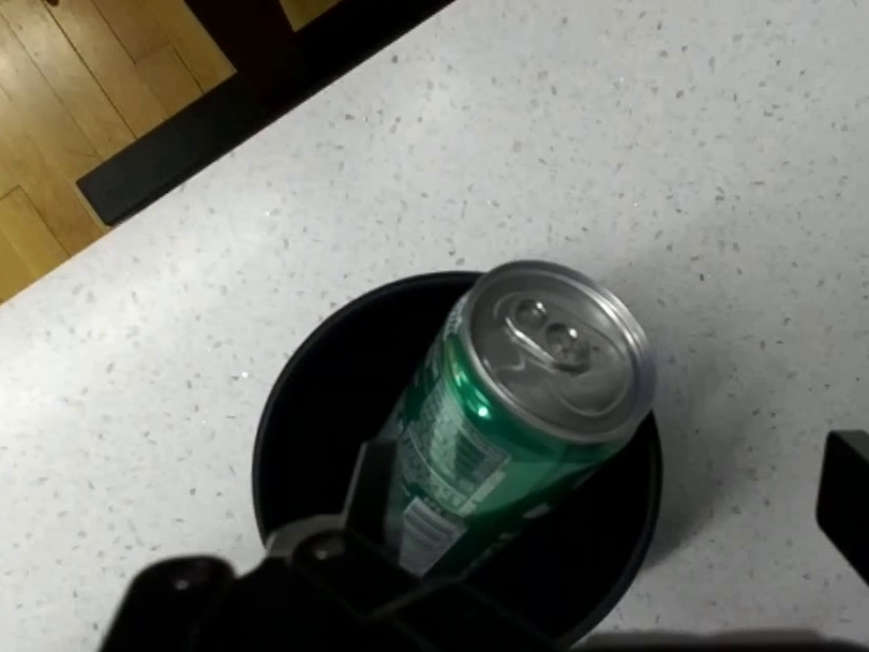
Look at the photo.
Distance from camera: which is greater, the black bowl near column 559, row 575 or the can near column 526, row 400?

black bowl

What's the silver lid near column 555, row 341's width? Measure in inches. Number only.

2.0

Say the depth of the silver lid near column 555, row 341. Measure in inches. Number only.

7.1

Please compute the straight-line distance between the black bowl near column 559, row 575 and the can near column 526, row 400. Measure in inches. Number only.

4.2

